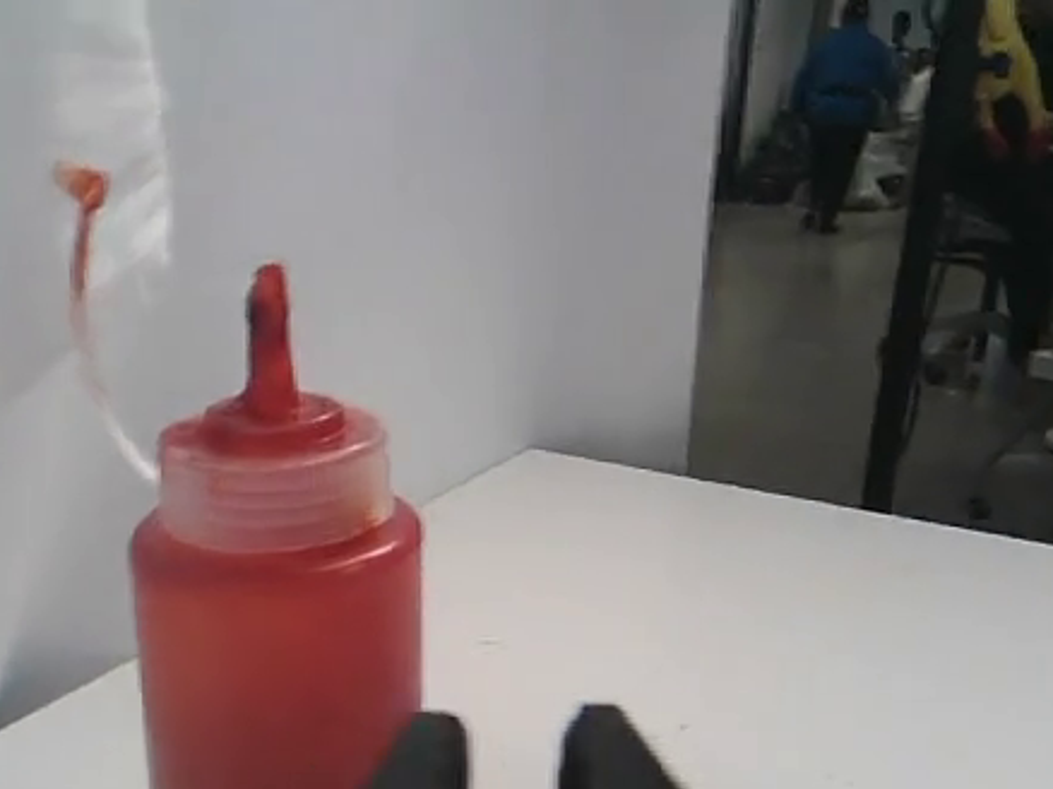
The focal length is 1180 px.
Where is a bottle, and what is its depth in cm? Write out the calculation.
Location: (272, 698)
Endpoints: (138, 623), (423, 599)
Size in pixels = sqrt((423 - 138)^2 + (623 - 599)^2) = 286 px
Physical size ≈ 6.8 cm
Distance = focal length * physical size / size in pixels = 1180 * 6.8 / 286 = 28.1 cm
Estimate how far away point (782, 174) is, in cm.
436.8
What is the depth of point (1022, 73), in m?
1.307
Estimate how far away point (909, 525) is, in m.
0.712
